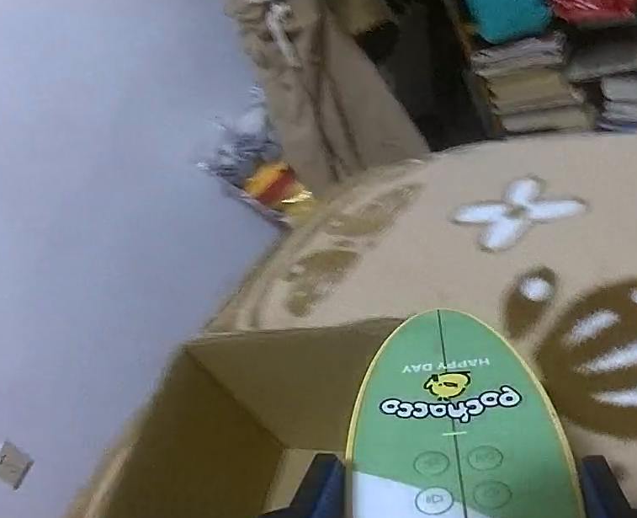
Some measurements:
the spot at (411, 266) distance from lens (inches): 16.2
the spot at (328, 169) distance from lens (inches): 47.5
camera range gap the spot at (189, 76) over the spot at (427, 359) (inches): 43.7
nearest to cam (the spot at (634, 175)|the spot at (177, 378)): spot at (177, 378)
distance from camera to the spot at (103, 94) (inches): 44.3
